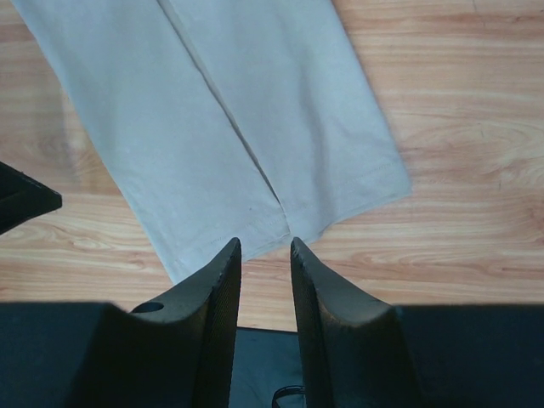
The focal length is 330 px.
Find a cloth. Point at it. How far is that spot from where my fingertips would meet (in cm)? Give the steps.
Where the fingertips would meet: at (265, 247), depth ≈ 14.9 cm
Cloth: at (233, 121), depth ≈ 26.8 cm
Ahead = object depth − fingertip depth = 26.8 − 14.9 = 11.9 cm
Right of the fingertips ≈ -2.7 cm
Down from the fingertips ≈ -8.7 cm
Straight-line distance = √(ahead² + right² + down²) = √(11.9² + (-2.7)² + (-8.7)²) = 15.0 cm
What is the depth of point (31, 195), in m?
0.244
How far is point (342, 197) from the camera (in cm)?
26.2
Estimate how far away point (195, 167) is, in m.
0.281
